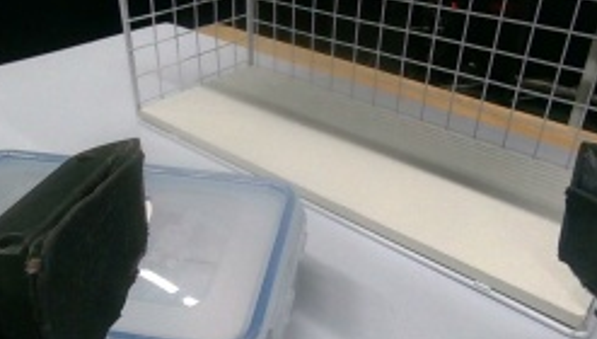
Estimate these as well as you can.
> between the spot at pixel (x=472, y=175) and the spot at pixel (x=578, y=216) which is further from camera
Return JSON.
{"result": "spot at pixel (x=472, y=175)"}
> Distance of the container seen at (x=213, y=245) from the lens (inches)? Return JSON.
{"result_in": 9.6}
> I'm trying to figure out if the spot at pixel (x=262, y=255) or the spot at pixel (x=320, y=226) is closer to the camera. Which? Return JSON.
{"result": "spot at pixel (x=262, y=255)"}
> What distance is the spot at pixel (x=25, y=190) from the camera at (inches)? Return JSON.
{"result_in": 11.2}
> Check if the spot at pixel (x=223, y=277) is closer to camera than the spot at pixel (x=122, y=71). Return JSON.
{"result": true}
